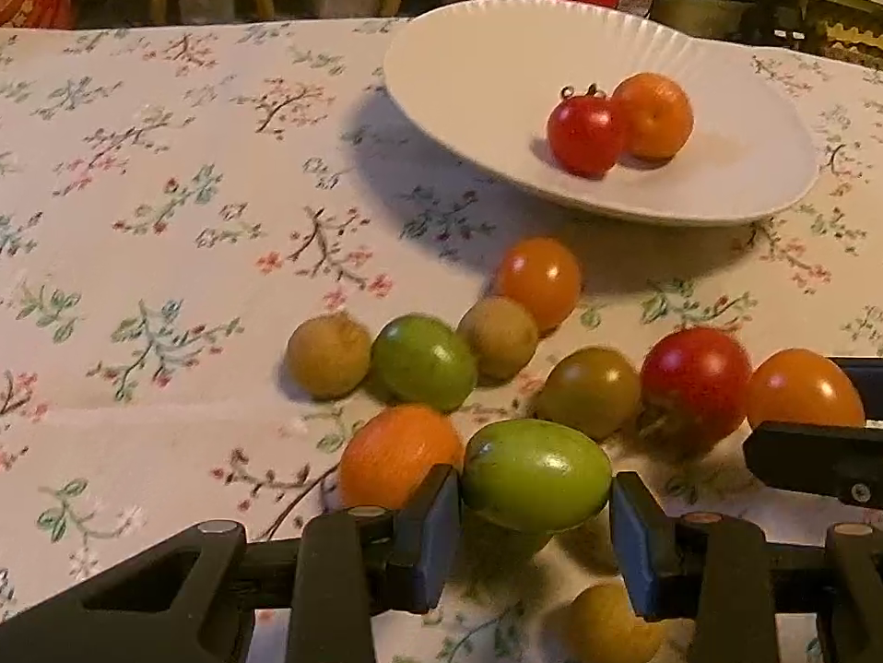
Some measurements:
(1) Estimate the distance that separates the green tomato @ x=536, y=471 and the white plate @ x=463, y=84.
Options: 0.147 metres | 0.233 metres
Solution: 0.233 metres
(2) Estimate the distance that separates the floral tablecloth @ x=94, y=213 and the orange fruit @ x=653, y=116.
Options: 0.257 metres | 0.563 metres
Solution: 0.257 metres
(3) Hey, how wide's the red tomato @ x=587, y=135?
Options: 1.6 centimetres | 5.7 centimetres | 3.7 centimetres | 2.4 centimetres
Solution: 3.7 centimetres
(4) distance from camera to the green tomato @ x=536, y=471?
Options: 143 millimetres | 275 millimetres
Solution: 143 millimetres
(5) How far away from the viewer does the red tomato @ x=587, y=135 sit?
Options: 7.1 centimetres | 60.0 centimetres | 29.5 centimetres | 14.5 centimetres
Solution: 29.5 centimetres
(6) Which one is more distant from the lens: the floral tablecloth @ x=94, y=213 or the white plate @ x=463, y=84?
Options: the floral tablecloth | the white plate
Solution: the white plate
